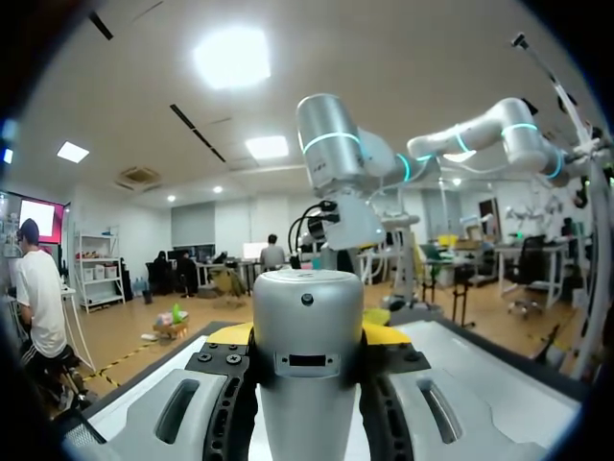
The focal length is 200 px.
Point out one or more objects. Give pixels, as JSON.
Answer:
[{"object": "probe", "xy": [307, 376]}]

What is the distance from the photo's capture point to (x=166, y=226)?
4.739 m

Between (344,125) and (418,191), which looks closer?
(344,125)

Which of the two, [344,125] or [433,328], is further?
[433,328]

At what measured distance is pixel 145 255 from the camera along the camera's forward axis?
3.888 meters

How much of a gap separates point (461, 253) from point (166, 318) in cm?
505.7

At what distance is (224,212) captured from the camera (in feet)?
15.852

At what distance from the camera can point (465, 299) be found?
152.6cm

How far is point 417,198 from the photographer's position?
450.7 centimetres

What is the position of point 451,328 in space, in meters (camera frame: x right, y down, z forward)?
(0.322, 0.211, 0.355)

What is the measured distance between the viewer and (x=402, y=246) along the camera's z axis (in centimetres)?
197.6

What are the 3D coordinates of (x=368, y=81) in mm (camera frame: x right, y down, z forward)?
(600, -1656, 1617)

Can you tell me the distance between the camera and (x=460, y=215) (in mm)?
4080

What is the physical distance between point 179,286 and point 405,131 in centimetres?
576.3

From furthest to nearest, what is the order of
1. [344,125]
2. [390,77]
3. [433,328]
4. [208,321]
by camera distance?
[208,321]
[390,77]
[433,328]
[344,125]

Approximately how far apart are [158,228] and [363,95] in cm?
561.4

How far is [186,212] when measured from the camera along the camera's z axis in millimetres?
4774

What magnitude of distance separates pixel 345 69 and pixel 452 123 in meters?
1.897
